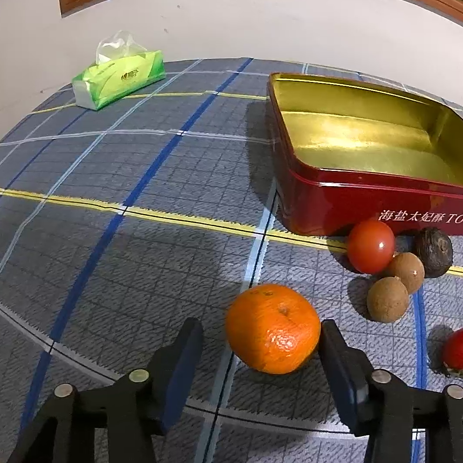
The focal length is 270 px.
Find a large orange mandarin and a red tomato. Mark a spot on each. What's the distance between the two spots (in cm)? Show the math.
Large orange mandarin: at (273, 326), depth ≈ 10.0 cm
Red tomato: at (372, 240), depth ≈ 13.7 cm
Offset across the image ≈ 6.6 cm
Depth offset = 13.7 - 10.0 = 3.7 cm
Distance = sqrt(offset across the image^2 + depth offset^2) = sqrt(6.6^2 + 3.7^2) = 7.6 cm
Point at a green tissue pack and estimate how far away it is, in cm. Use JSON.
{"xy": [123, 67], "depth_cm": 28.2}
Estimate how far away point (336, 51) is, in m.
0.481
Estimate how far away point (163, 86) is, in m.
0.333
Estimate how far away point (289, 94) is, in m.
0.247
